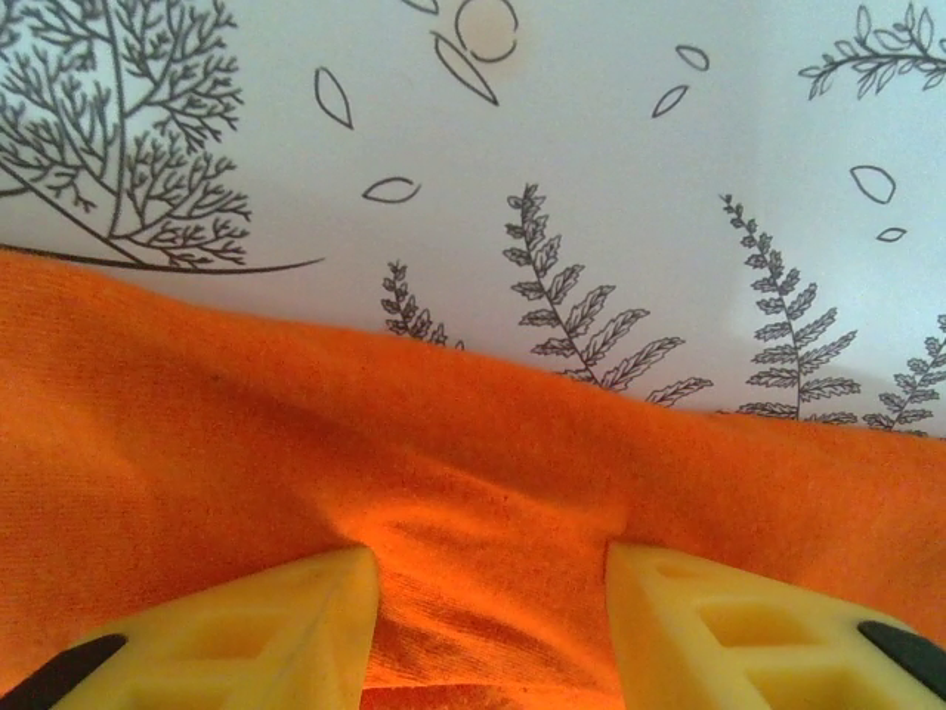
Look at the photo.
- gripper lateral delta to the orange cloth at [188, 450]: left by 41 mm
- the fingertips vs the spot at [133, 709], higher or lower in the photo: higher
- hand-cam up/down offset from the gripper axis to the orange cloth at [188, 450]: up by 26 mm
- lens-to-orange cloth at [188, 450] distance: 78 mm
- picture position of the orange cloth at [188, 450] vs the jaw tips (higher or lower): higher
